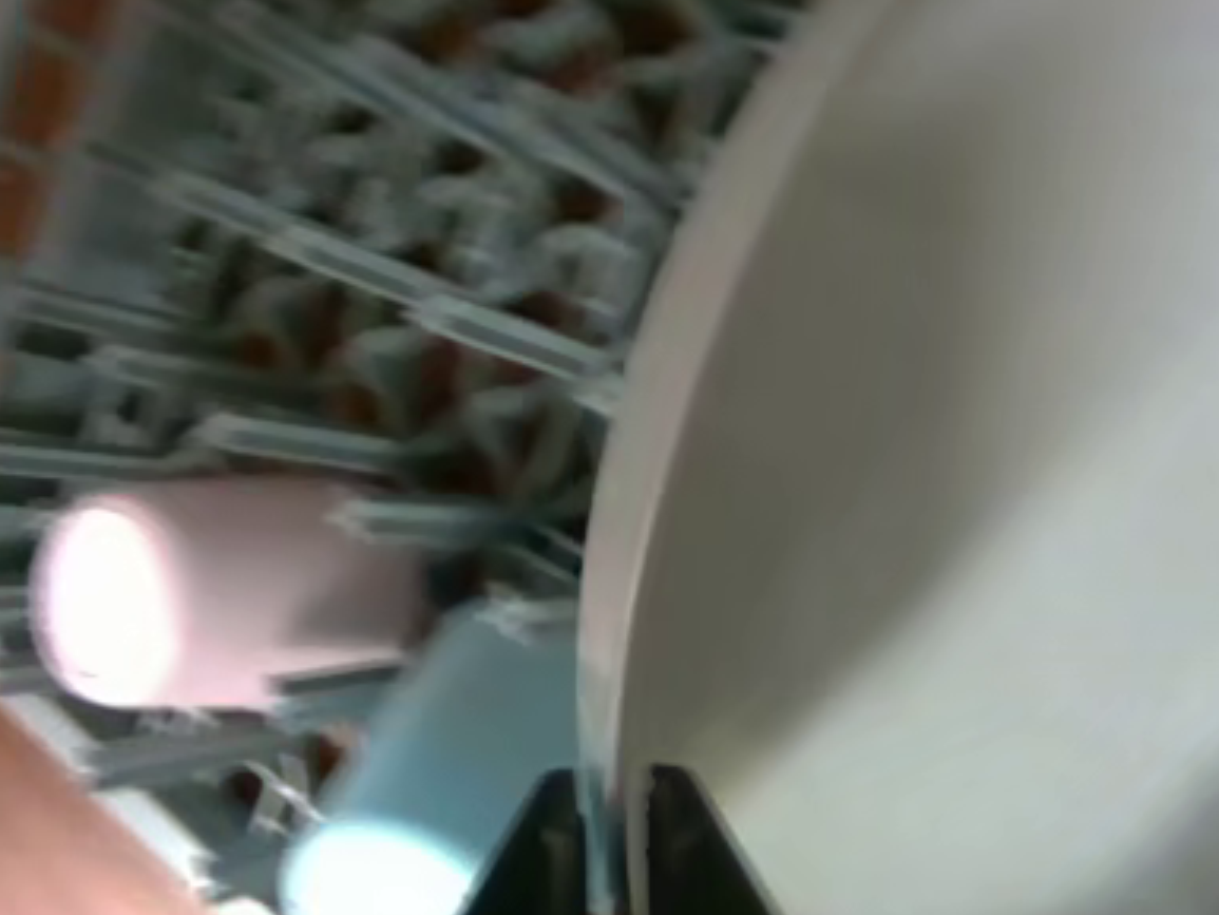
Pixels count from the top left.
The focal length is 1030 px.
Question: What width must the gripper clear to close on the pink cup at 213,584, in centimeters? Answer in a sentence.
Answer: The width across the pink cup at 213,584 works out to 6.1 cm.

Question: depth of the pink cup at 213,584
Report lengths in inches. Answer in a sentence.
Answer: The pink cup at 213,584 lies at roughly 10.1 in from the camera.

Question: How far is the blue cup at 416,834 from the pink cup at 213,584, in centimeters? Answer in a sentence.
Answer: Going straight from the blue cup at 416,834 to the pink cup at 213,584 covers 9.2 cm.

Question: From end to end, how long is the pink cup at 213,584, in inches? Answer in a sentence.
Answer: Based on the photo, the length of the pink cup at 213,584 is estimated at 4.1 in.

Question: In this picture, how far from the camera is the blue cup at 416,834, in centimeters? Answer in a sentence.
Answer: The blue cup at 416,834 is at a depth of 20.4 cm.

